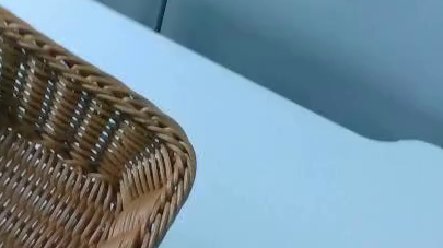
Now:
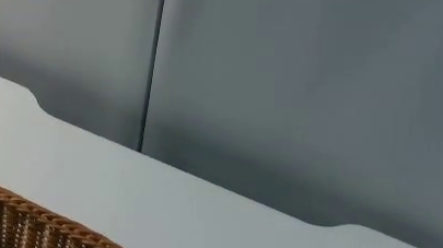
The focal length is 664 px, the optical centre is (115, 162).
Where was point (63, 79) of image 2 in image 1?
out of view
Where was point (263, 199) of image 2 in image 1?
[303, 99]
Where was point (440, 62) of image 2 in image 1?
out of view
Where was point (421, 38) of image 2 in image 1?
out of view
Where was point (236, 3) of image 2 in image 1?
out of view
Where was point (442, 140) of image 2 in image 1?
out of view
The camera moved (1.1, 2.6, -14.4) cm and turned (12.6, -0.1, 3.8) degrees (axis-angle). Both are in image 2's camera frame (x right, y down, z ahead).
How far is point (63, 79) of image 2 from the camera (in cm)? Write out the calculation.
In image 1: out of view, so can't triangulate
Estimated depth: about 86.5 cm
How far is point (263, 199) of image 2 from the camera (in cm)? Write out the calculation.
In image 1: (303, 99)
Lens distortion: small
With the camera's turn undone = (303, 99) rotated by (-12.6, 0.1, -3.8) degrees = (305, 233)
Parallax in x = 305 - 263 = 42 px
Pixels from centre = 305 - 115 = 190 px
Depth = (focal length * move right - pixels from centre * move ahead) / parallax = (664 * 1.1 - 190 * (-14.4)) / 42 = (730.4 - (-2736)) / 42 = 3466.4 / 42 = 82.5 cm
